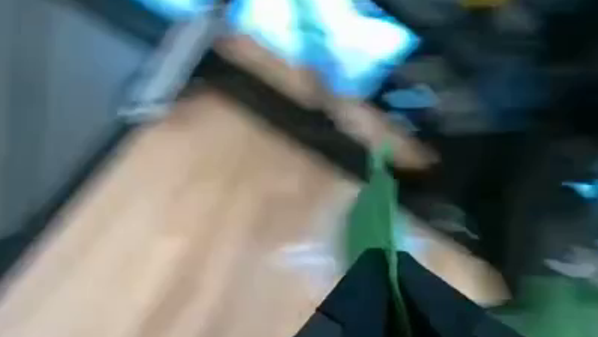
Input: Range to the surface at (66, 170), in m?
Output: 0.45 m
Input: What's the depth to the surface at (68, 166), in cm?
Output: 46 cm
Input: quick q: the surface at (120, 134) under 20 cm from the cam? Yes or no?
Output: No
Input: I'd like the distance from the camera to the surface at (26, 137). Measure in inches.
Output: 18 in
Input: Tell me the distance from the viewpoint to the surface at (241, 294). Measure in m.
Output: 0.46 m
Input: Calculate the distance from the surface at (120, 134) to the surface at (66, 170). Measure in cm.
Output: 7 cm
